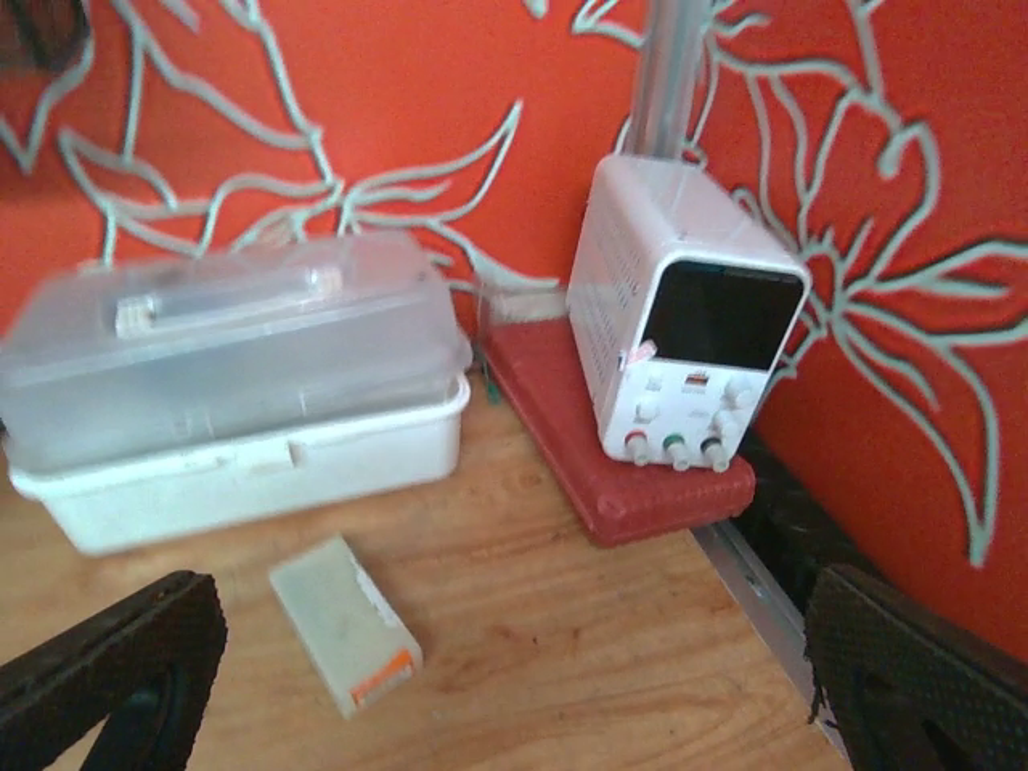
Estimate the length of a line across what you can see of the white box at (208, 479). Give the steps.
Actual size ≈ 24.2 cm
Edges: (52, 512), (458, 427)
Size in the image = √((458 − 52)² + (512 − 427)²) = 415 px
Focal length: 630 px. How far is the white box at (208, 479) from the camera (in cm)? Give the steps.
Depth = focal length × actual size / size in the image = 630 × 24.2 / 415 = 36.7 cm
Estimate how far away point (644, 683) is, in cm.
33.2
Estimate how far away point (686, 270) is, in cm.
32.9
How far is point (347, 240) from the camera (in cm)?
45.2
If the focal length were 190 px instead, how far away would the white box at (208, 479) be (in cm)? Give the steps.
Depth = focal length × actual size / size in the image = 190 × 24.2 / 415 = 11.1 cm
